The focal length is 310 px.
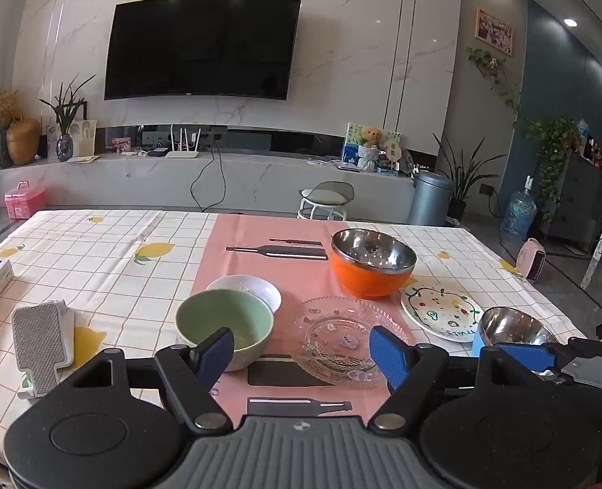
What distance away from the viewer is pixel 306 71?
1748 millimetres

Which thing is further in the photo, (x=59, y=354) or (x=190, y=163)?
(x=190, y=163)

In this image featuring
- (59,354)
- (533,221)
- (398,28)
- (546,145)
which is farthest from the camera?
(533,221)

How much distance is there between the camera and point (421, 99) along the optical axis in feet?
6.24

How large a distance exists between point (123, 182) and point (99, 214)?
4.150 feet

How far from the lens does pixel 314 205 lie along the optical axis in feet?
5.29

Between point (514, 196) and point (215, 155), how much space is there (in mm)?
2470

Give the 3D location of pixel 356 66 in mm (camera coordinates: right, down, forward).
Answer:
(366, -1193, 1764)

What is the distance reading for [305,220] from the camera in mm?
688

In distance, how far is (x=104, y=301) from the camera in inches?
13.56

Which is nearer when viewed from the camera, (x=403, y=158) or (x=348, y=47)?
(x=348, y=47)

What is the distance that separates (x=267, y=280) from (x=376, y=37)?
2.00 metres

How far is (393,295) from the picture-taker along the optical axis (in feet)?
1.49

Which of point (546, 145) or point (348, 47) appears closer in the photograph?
point (348, 47)

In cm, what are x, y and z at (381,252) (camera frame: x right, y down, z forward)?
(12.6, 1.3, 46.9)

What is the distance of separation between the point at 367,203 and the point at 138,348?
5.857 ft

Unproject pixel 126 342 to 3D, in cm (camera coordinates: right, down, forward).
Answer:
(-19.7, 10.8, 29.2)

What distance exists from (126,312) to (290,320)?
0.691 ft

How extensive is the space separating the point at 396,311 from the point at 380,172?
1.68 meters

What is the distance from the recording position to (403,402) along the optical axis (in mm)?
66

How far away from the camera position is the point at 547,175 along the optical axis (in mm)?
2098

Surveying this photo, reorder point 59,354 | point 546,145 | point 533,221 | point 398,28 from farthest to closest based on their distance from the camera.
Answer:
point 533,221 → point 546,145 → point 398,28 → point 59,354

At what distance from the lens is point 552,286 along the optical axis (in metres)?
1.49
